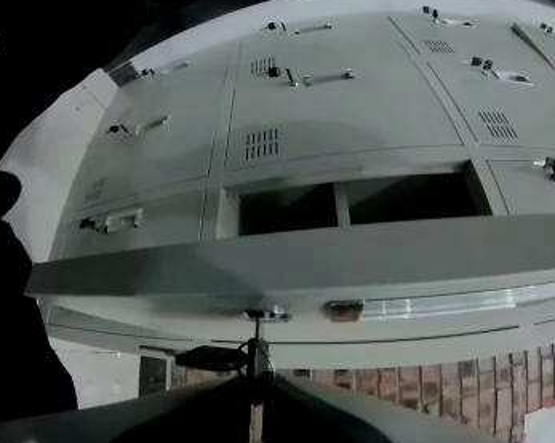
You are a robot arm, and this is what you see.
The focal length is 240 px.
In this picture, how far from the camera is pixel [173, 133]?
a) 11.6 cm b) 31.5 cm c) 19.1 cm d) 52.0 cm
d)
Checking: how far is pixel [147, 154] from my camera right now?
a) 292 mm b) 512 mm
b)
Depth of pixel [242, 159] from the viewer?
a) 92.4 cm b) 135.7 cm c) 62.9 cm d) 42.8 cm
d)
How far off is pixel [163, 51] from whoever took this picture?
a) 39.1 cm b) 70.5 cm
b)
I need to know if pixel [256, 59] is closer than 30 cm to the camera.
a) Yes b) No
b)
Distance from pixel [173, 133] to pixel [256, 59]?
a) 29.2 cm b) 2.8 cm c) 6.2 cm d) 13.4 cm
a)
